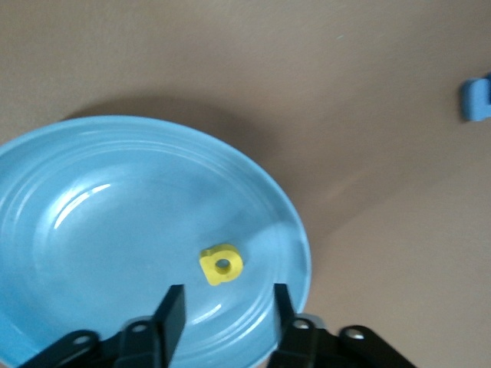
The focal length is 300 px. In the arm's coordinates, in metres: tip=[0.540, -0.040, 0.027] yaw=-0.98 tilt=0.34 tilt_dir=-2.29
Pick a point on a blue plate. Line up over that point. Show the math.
Blue plate: pixel (115, 201)
Going straight down, the gripper lands at: (227, 269)
Gap right in the image ≈ -0.061 m
Gap up in the image ≈ 0.048 m
Image right, in the arm's axes = (cos(yaw), sin(yaw)) = (cos(-0.98), sin(-0.98)) = (0.557, -0.830)
Image up, in the arm's axes = (-sin(yaw), cos(yaw)) = (0.830, 0.557)
Move = gap right · image right + gap up · image up = -0.061 · (0.557, -0.830) + 0.048 · (0.830, 0.557) = (0.006, 0.077) m
Target = tip + move = (0.540, -0.040) + (0.006, 0.077) = (0.546, 0.037) m
Length of the move = √(0.006² + 0.077²) = 0.077 m
Already lined up (within 0.02 m)? 0.077 ≥ 0.02, so no
